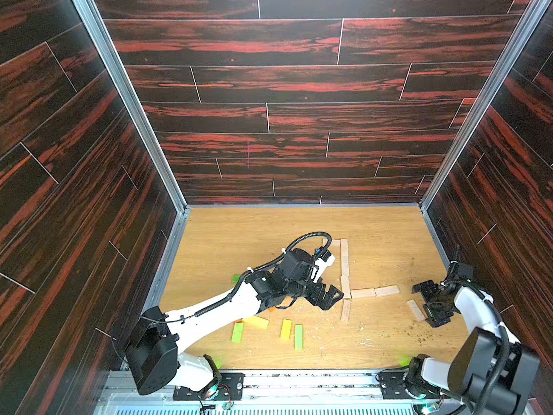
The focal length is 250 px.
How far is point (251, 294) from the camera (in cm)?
53.6
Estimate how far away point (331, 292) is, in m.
0.66
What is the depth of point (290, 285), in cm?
61.9
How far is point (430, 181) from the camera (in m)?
1.14
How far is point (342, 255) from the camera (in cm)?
102.8
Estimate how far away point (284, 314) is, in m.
0.88
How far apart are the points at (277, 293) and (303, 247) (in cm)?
53.0
